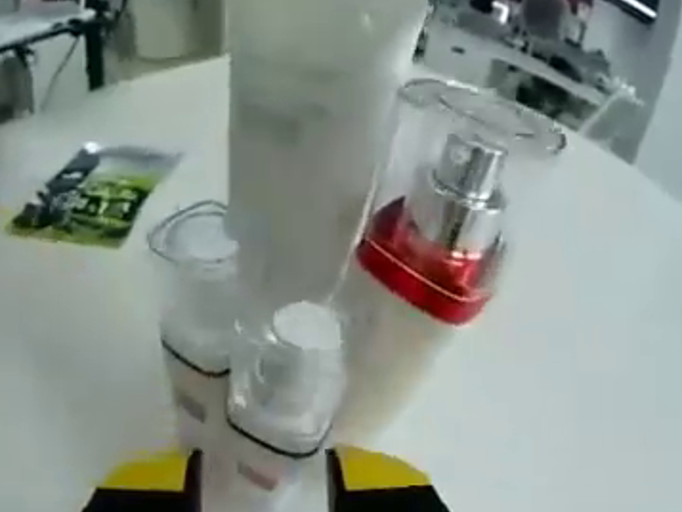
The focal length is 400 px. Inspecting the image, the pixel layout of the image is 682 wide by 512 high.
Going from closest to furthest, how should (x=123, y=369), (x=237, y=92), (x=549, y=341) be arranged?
1. (x=237, y=92)
2. (x=123, y=369)
3. (x=549, y=341)

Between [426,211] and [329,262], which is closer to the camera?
[426,211]

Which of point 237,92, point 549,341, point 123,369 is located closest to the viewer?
point 237,92

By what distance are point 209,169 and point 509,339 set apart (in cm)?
30.3

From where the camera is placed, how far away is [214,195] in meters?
0.34

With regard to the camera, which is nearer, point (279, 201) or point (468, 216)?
point (468, 216)

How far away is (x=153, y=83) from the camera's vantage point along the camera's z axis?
0.57m

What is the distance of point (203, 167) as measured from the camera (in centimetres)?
37.1

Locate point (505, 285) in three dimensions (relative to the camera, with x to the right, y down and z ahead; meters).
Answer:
(0.138, 0.023, 0.317)

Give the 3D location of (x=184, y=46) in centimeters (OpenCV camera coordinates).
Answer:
(-123.2, -178.9, 289.8)

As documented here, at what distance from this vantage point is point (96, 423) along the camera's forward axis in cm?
16.2

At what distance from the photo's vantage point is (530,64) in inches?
89.88

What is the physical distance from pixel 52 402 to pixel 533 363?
0.30 m

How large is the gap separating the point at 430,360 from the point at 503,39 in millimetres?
4275

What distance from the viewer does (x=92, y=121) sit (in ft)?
1.41

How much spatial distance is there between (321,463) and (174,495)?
0.12 meters

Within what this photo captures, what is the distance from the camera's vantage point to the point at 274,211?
0.403 ft

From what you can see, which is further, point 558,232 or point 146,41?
point 146,41

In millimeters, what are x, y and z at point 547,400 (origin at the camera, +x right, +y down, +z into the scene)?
(142, 92, 234)

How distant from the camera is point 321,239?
0.396 ft

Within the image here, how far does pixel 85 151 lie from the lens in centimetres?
36.1

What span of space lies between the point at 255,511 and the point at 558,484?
0.17m

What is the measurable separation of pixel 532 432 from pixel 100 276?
0.978 ft
